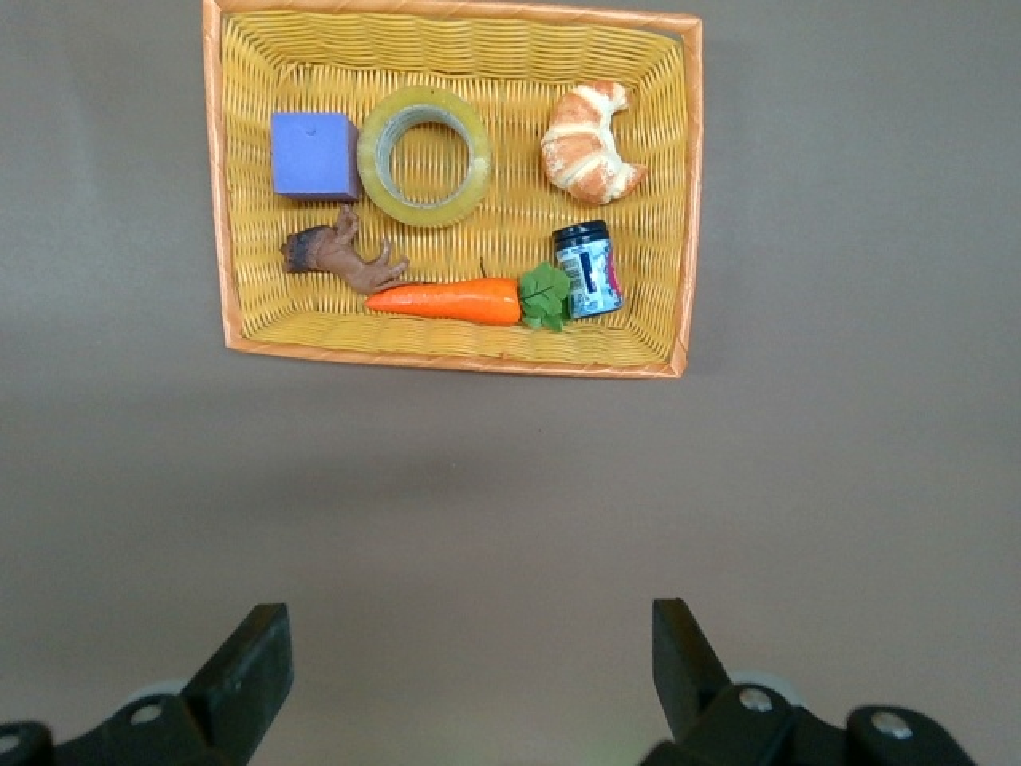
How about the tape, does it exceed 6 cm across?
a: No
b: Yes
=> b
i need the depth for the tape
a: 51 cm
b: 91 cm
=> a
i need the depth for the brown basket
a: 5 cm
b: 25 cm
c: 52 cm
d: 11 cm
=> c
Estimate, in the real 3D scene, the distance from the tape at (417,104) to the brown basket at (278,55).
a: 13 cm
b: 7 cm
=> a
